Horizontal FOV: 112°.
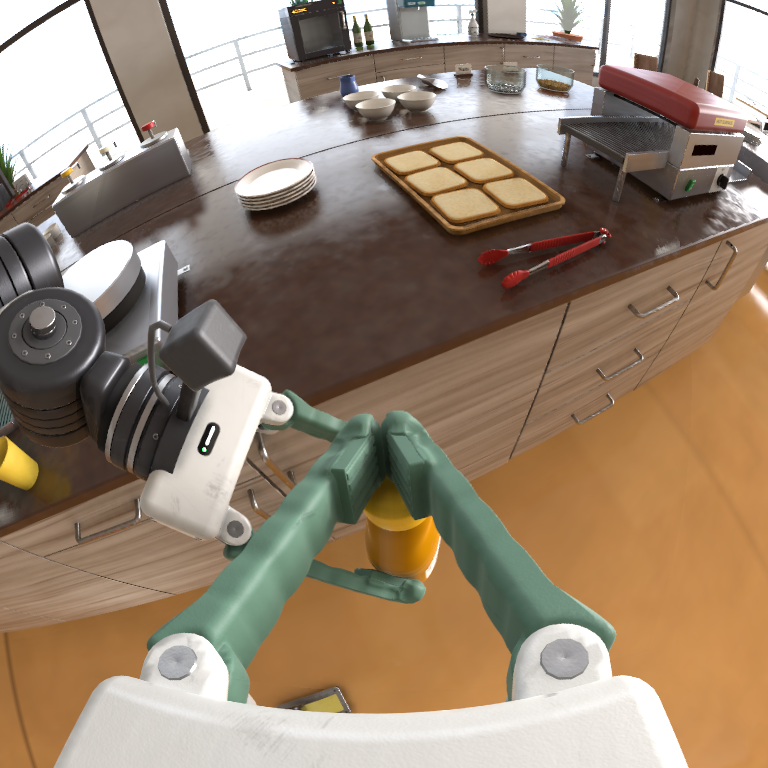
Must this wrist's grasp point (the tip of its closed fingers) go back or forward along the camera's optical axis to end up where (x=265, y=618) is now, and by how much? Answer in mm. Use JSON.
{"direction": "back", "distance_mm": 85}

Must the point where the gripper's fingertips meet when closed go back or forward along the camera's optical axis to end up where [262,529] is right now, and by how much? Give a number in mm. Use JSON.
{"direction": "back", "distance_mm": 68}

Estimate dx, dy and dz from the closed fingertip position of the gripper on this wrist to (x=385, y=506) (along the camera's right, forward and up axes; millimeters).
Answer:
(1, -6, -28)

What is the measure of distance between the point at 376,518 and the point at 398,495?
0.048 feet

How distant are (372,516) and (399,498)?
0.049ft

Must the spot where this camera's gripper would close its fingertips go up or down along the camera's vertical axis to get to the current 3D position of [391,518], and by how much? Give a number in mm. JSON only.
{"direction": "down", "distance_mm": 32}

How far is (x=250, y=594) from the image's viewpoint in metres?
0.085

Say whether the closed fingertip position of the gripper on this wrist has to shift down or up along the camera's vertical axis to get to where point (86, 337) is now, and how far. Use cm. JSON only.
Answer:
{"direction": "up", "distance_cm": 5.1}

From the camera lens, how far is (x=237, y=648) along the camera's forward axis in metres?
0.077

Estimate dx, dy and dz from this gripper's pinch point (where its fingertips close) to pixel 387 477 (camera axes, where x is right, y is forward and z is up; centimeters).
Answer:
(0.2, 0.1, -1.6)

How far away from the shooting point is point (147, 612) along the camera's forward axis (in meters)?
1.110

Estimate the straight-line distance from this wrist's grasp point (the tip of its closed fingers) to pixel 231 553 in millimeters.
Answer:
103

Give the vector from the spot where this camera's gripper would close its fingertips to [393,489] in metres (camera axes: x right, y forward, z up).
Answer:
(0.004, -0.002, -0.021)

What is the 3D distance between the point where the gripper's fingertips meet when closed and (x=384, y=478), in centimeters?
1.6

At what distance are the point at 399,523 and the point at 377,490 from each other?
1.8 cm

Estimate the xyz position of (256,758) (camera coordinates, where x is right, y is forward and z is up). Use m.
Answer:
(-0.018, 0.035, -0.052)

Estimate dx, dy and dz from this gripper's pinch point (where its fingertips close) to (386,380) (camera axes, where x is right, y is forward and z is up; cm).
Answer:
(0.4, 40.6, 3.2)

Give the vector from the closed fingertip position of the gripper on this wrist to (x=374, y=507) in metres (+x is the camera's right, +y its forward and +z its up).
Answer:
(-0.004, -0.006, -0.028)

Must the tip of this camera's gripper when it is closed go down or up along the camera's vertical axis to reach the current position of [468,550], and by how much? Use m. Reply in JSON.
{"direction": "down", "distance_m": 0.018}

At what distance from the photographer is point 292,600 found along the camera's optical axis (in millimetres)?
1129
